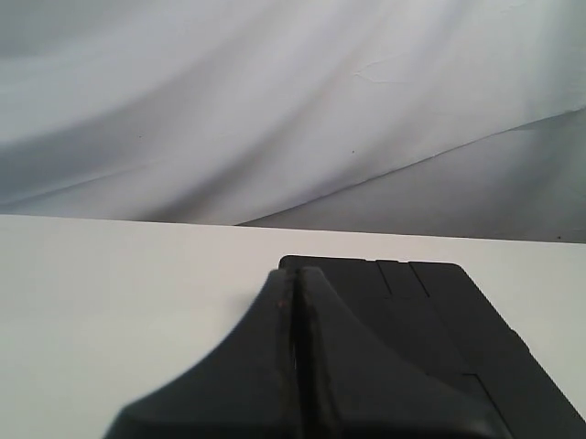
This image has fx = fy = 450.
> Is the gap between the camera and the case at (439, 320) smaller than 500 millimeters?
Yep
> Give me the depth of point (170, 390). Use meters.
0.06
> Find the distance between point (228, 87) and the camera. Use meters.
0.88
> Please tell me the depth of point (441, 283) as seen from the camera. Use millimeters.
478
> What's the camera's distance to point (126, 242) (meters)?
0.63
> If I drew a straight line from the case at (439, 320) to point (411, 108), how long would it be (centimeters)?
58
